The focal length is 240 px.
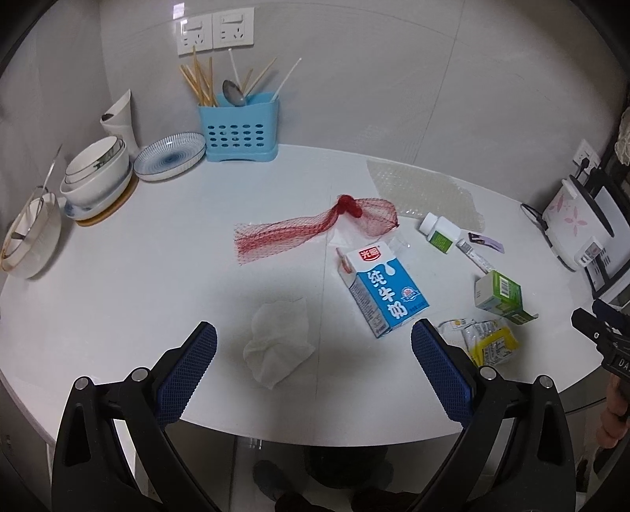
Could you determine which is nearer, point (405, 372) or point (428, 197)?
point (405, 372)

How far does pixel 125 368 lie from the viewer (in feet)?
0.71

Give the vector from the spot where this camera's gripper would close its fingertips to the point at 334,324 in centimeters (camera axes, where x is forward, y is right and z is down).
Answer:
(15.8, 2.8, 4.5)

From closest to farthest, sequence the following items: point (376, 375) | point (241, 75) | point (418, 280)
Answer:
point (376, 375), point (418, 280), point (241, 75)

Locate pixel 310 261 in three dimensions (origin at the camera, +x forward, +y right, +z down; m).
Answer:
(0.338, -0.003, 0.004)

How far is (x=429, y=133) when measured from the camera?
44.7 centimetres

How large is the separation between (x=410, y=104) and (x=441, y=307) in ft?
1.31

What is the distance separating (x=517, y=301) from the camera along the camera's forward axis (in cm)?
27.2

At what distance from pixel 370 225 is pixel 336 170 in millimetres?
158

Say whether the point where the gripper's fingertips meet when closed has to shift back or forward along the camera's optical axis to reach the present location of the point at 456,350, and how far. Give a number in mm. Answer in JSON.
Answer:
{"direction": "back", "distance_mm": 53}

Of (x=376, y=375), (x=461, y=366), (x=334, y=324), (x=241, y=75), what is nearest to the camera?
(x=461, y=366)

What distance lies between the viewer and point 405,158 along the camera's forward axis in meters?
0.51

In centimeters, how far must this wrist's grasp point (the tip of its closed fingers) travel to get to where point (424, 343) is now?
6.1

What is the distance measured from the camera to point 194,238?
1.130ft

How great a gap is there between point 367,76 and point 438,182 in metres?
0.29

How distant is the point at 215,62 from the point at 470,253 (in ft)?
2.04

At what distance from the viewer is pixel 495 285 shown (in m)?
0.28

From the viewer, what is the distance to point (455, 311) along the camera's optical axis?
0.31 m

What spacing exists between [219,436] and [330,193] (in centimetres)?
76.6

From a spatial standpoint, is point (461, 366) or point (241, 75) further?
point (241, 75)

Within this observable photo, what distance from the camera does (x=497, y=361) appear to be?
0.25m

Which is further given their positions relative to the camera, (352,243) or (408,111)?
(408,111)

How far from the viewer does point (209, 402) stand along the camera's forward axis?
0.22 m

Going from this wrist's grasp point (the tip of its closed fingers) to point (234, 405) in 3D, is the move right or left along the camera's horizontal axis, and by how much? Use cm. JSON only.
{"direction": "left", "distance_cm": 8.4}

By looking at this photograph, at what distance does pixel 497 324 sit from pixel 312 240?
0.32 metres

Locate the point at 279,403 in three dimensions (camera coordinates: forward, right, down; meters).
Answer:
(0.228, -0.036, 0.155)

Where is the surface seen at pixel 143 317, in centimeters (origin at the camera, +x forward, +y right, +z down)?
(26.2, -22.5, 7.8)
